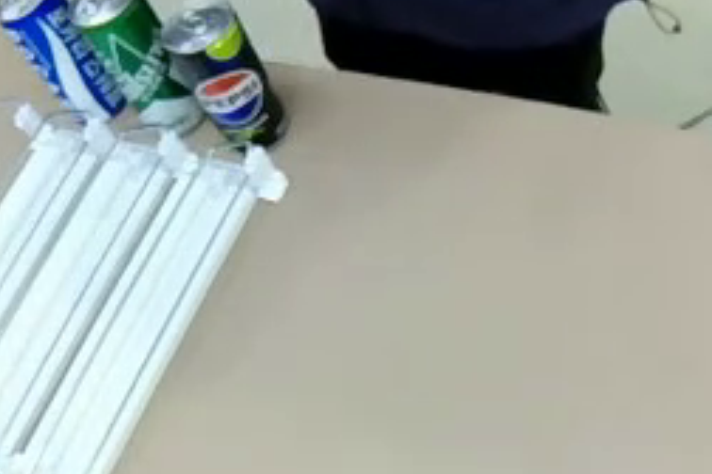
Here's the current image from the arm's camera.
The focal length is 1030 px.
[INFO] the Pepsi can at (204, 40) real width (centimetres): 4.9
